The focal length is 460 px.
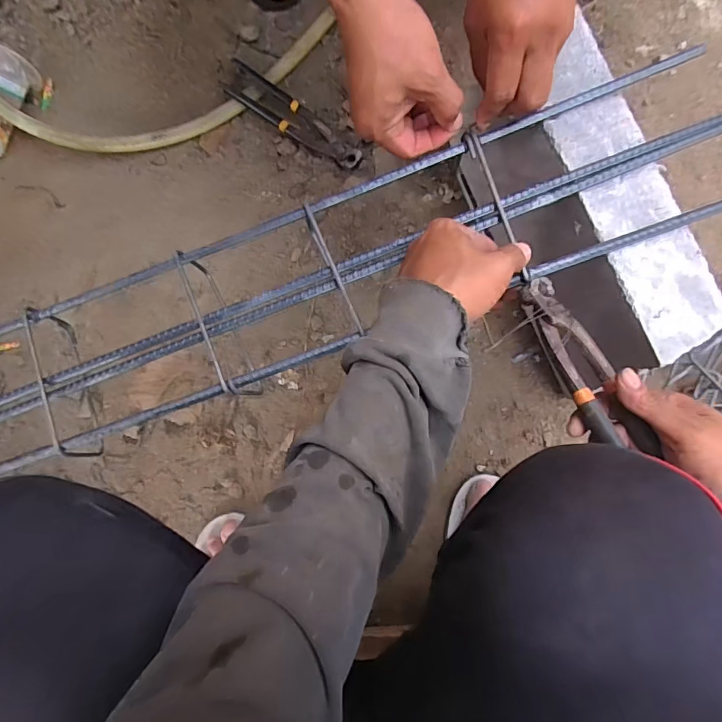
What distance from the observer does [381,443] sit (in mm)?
273

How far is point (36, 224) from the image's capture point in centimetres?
67.1

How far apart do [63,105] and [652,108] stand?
0.836 meters

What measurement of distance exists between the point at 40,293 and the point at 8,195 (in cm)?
16.6

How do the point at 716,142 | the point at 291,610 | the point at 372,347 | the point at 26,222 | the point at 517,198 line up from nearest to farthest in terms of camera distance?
the point at 291,610 < the point at 372,347 < the point at 517,198 < the point at 716,142 < the point at 26,222

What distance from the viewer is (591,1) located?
0.637 m

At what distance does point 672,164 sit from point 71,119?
84.1 cm

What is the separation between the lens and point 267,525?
0.805ft

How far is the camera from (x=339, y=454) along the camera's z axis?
10.42 inches

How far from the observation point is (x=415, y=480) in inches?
11.81

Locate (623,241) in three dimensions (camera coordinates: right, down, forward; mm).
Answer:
(220, -100, 385)

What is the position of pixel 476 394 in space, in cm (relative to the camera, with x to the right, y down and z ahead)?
(15.0, 4.3, 59.5)

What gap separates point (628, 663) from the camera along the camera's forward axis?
152 millimetres

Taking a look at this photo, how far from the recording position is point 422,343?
29.6 centimetres

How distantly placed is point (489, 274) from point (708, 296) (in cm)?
21.7

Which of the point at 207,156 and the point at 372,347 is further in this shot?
the point at 207,156

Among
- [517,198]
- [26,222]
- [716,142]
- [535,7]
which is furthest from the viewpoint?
[26,222]

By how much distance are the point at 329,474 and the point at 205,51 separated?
2.305ft

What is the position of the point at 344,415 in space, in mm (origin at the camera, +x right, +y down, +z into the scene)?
(-10, 32, 274)

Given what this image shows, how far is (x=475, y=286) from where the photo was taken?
0.316m

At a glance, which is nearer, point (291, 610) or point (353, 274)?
point (291, 610)

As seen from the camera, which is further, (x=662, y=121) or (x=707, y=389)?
(x=662, y=121)

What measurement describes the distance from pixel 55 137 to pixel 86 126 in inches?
1.75
